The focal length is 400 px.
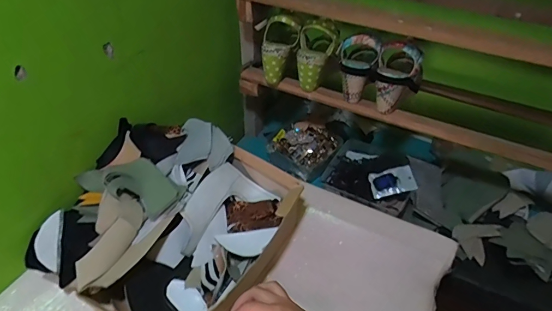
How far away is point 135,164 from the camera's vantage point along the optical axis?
0.704 meters

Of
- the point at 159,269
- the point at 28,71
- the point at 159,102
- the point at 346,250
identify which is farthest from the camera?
the point at 159,102

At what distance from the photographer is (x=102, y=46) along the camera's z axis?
25.48 inches

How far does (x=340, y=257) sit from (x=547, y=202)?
64.6 centimetres

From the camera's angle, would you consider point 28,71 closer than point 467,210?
Yes

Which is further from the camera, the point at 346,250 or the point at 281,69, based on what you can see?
the point at 281,69

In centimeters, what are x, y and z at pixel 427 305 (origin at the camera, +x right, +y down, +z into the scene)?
(25.1, 24.8, 65.4)

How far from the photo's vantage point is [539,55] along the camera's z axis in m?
0.624

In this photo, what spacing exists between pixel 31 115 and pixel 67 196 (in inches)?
6.66

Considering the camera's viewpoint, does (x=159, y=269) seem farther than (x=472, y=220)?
No

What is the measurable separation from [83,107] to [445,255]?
0.666 meters

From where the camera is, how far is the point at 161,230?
63.4 centimetres

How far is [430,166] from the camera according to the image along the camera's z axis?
3.162 feet

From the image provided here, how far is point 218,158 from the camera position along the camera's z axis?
719 millimetres

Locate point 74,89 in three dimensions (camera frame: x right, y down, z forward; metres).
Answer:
(-0.313, -0.103, 0.614)

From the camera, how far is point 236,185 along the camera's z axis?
72.4cm

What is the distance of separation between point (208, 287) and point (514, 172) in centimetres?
79.7

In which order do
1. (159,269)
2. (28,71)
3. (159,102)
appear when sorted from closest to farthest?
(28,71) < (159,269) < (159,102)

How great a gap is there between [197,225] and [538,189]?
0.844 metres

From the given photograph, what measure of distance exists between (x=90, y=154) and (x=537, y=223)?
94.9 cm

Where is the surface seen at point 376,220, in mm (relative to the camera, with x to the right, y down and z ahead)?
(189, 122, 745)

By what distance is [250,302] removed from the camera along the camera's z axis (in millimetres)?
465

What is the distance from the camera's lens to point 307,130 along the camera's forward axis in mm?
1066
